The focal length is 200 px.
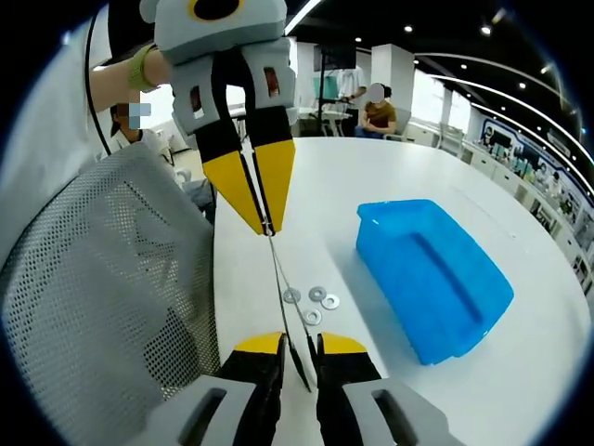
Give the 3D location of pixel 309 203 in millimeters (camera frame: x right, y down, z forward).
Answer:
(15, -53, 295)

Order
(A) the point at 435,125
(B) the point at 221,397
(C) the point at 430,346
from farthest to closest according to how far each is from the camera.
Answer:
1. (A) the point at 435,125
2. (C) the point at 430,346
3. (B) the point at 221,397

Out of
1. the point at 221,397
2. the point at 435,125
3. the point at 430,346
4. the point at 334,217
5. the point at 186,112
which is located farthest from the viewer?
the point at 435,125

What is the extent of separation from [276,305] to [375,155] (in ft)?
1.753

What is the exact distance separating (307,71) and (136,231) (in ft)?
15.621

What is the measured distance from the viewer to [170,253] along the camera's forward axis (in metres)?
0.169

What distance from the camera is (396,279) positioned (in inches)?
5.80

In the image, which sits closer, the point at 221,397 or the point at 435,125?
the point at 221,397

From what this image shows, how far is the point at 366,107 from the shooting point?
181.7 centimetres

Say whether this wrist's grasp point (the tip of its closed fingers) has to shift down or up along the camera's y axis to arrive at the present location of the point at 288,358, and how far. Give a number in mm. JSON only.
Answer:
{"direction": "down", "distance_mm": 29}

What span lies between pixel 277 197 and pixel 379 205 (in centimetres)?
13.7

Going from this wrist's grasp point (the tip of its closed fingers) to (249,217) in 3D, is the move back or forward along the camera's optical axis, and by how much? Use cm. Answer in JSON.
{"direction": "back", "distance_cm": 2.5}

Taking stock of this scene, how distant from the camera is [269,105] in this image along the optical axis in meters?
0.088

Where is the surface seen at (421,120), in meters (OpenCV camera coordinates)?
(3.146, -3.033, 3.645)

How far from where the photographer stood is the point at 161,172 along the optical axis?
0.586ft

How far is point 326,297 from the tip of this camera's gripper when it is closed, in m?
0.051

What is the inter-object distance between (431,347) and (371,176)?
0.363 m

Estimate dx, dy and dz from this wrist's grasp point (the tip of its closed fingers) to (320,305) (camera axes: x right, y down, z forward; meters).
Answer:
(0.015, -0.002, 0.041)

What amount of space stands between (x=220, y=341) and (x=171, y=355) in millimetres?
48

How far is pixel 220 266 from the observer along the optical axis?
0.646 feet

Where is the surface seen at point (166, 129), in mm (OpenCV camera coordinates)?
(-2884, -2354, 3043)

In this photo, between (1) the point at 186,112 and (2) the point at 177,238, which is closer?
(1) the point at 186,112

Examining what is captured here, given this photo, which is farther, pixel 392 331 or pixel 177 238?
pixel 177 238

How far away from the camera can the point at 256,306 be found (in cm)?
16.3

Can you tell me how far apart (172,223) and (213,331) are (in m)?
0.124

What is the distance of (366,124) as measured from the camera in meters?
1.852

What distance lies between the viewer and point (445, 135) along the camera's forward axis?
1977mm
